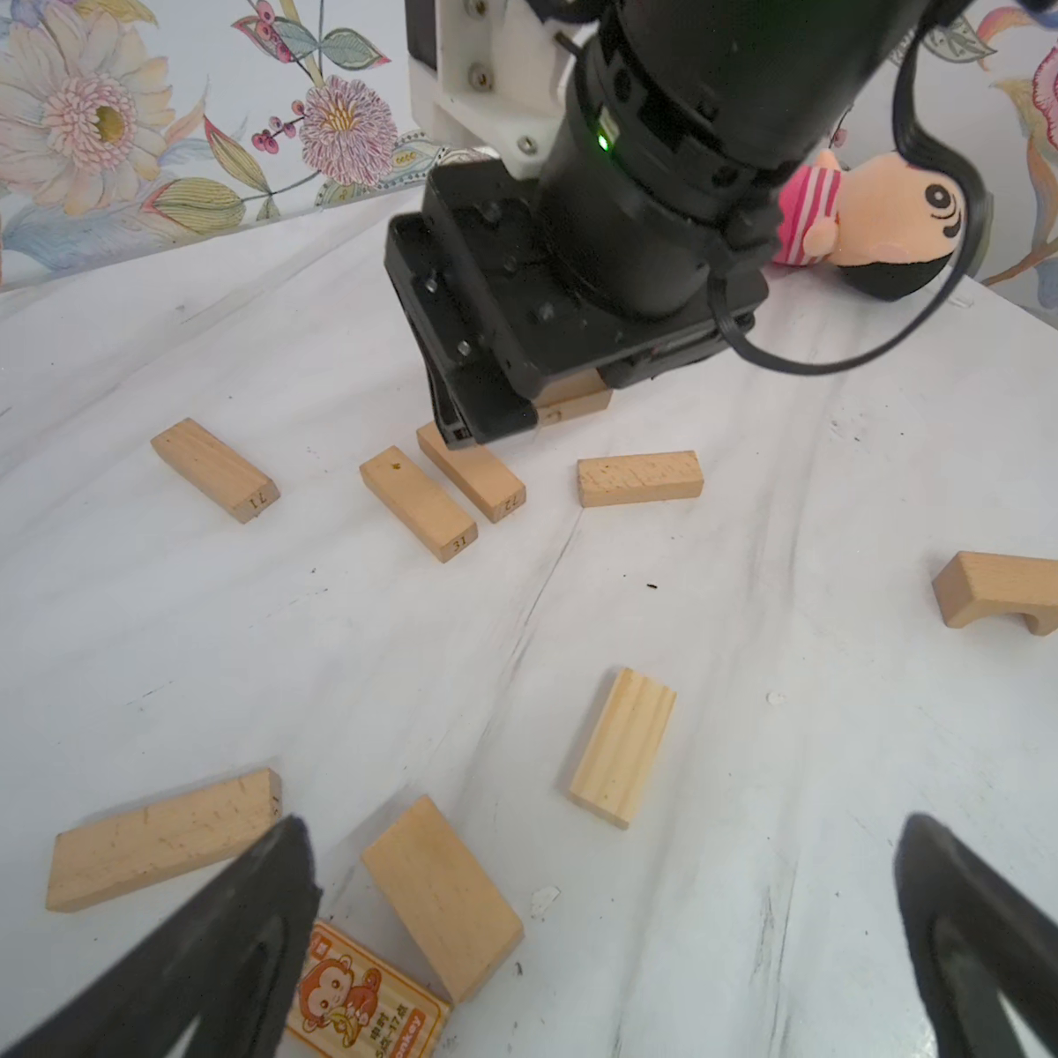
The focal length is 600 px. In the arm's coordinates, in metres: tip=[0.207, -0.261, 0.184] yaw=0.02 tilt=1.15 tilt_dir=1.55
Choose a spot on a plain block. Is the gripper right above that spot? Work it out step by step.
Plain block: pixel (441, 897)
Where the gripper would land: (558, 959)
Gap right in the picture ~ -0.044 m
Gap up in the picture ~ 0.015 m
Picture right, in the arm's axes = (cos(yaw), sin(yaw)) = (cos(0.02), sin(0.02)) = (1.000, 0.020)
Picture up, in the arm's axes = (-sin(yaw), cos(yaw)) = (-0.020, 1.000)
Move = gap right * picture right + gap up * picture up = -0.044 * (1.000, 0.020) + 0.015 * (-0.020, 1.000) = (-0.044, 0.014) m
New position = tip + move = (0.207, -0.261) + (-0.044, 0.014) = (0.163, -0.247) m
Distance to move = sqrt((-0.044)**2 + 0.014**2) = 0.046 m
Lined up (within 0.02 m)? 0.046 >= 0.02, so no
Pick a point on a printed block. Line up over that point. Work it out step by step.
Printed block: pixel (366, 1002)
Where the gripper would land: (558, 959)
Gap right in the picture ~ -0.066 m
Gap up in the picture ~ -0.013 m
Picture right, in the arm's axes = (cos(yaw), sin(yaw)) = (cos(0.02), sin(0.02)) = (1.000, 0.020)
Picture up, in the arm's axes = (-sin(yaw), cos(yaw)) = (-0.020, 1.000)
Move = gap right * picture right + gap up * picture up = -0.066 * (1.000, 0.020) + (-0.013) * (-0.020, 1.000) = (-0.066, -0.014) m
New position = tip + move = (0.207, -0.261) + (-0.066, -0.014) = (0.141, -0.275) m
Distance to move = sqrt((-0.066)**2 + (-0.014)**2) = 0.067 m
Lined up already (within 0.02 m)? 0.067 >= 0.02, so no
